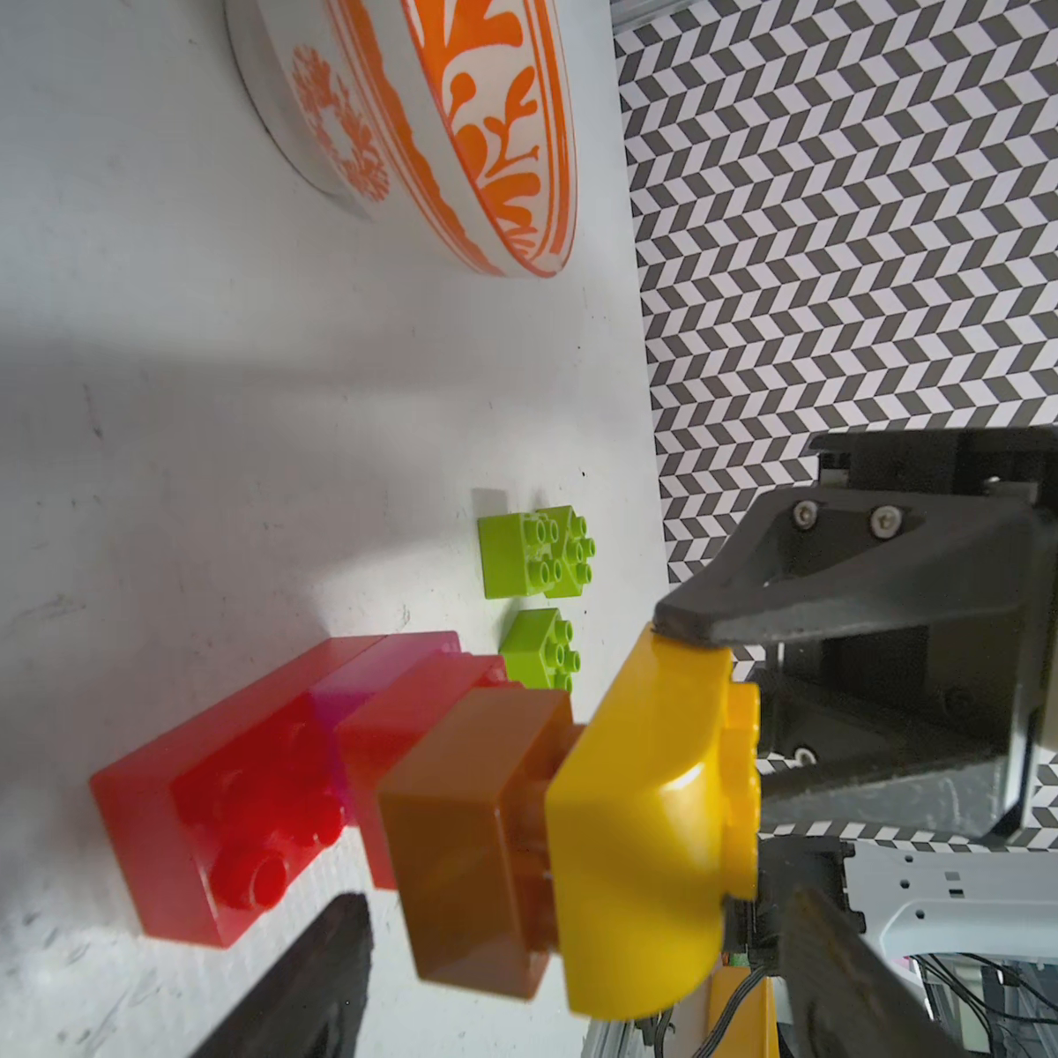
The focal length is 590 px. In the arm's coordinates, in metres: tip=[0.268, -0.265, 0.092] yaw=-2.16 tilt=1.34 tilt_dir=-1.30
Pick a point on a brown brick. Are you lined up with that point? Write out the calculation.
Brown brick: pixel (465, 861)
Spot straight below the gripper: (551, 905)
Gap right in the image ≈ -0.020 m
Gap up in the image ≈ 0.006 m
Image right, in the arm's axes = (cos(yaw), sin(yaw)) = (cos(-2.16), sin(-2.16)) = (-0.556, -0.831)
Image up, in the arm's axes = (-sin(yaw), cos(yaw)) = (0.831, -0.556)
Move = gap right × image right + gap up × image up = -0.020 × (-0.556, -0.831) + 0.006 × (0.831, -0.556) = (0.016, 0.013) m
Target = tip + move = (0.268, -0.265) + (0.016, 0.013) = (0.284, -0.252) m
Length of the move = √(0.016² + 0.013²) = 0.021 m
Lined up (within 0.02 m)? 0.021 ≥ 0.02, so no
